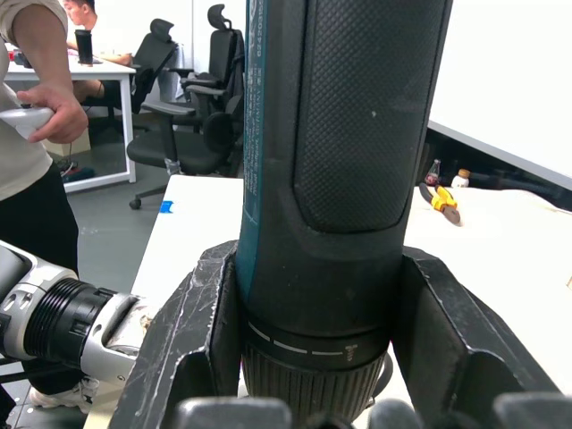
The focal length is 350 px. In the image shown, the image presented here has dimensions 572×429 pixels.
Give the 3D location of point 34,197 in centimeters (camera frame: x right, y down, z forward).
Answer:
(-46.9, -2.9, 64.2)

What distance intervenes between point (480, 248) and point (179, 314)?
56.9 centimetres

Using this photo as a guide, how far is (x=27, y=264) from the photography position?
24.2cm

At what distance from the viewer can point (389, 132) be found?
6.1 cm

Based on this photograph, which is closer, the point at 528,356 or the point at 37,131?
the point at 528,356

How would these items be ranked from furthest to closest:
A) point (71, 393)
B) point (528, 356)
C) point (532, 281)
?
1. point (71, 393)
2. point (532, 281)
3. point (528, 356)

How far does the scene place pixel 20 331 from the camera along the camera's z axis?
22.0cm

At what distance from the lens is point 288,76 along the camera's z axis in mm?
59

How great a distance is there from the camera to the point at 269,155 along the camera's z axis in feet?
0.205

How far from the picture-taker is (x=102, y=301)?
23.3cm

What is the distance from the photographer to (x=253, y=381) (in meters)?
0.087

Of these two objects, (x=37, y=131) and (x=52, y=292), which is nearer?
(x=52, y=292)

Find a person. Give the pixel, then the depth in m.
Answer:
(31,133), 0.522 m

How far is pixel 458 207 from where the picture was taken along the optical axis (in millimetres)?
664

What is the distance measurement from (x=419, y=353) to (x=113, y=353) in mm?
205

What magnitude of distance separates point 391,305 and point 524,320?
41.2 cm

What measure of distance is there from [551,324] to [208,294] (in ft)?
1.526

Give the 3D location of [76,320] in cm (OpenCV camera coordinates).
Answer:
(-13.5, 6.9, 22.3)
